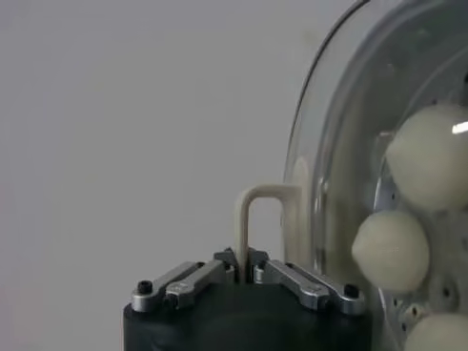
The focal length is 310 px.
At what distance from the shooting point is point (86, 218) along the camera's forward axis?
517 millimetres

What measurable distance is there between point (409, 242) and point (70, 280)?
1.608 feet

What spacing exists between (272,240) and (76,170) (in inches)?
13.94

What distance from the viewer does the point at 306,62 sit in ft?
1.92

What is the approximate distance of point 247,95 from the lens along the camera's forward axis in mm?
568

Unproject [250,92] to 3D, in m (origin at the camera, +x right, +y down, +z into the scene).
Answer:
(0.029, -0.151, 0.569)

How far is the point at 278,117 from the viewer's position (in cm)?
56.6

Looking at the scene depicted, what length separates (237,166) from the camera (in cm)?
54.7

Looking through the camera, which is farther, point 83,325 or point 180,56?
point 180,56

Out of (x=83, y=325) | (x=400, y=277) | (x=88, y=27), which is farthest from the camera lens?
(x=88, y=27)

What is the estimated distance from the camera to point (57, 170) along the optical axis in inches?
20.68

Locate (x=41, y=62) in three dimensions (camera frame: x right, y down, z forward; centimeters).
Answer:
(-34.5, -20.2, 55.1)

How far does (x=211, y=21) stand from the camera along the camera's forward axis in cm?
58.6

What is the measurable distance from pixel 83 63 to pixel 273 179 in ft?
1.30

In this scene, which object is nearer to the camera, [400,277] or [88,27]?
[400,277]

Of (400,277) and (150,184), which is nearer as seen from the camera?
(400,277)

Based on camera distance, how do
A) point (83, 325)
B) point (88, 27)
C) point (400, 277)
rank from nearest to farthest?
1. point (400, 277)
2. point (83, 325)
3. point (88, 27)

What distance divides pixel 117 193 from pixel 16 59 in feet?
1.00

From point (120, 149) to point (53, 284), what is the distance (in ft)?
0.81

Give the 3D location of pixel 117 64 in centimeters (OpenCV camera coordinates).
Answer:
(-21.0, -20.0, 56.0)

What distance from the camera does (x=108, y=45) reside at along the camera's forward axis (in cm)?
56.4

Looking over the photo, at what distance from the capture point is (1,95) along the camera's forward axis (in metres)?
0.54

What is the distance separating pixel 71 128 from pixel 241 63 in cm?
32.4
